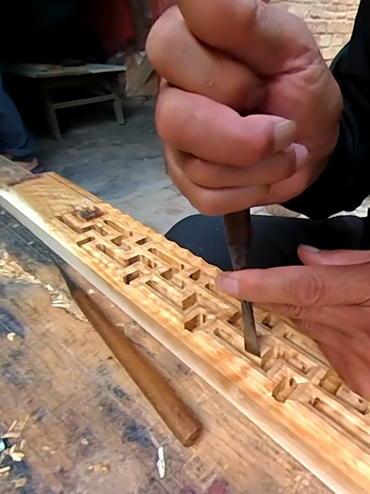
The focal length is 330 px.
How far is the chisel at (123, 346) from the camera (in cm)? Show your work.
Opposite edges: (52, 257), (195, 442)
Actual span ≈ 19.1 cm
Apparent span = √((195 − 52)² + (442 − 257)²) = 234 px
Distance from the camera = focal length × actual span / apparent span = 330 × 19.1 / 234 = 26.9 cm
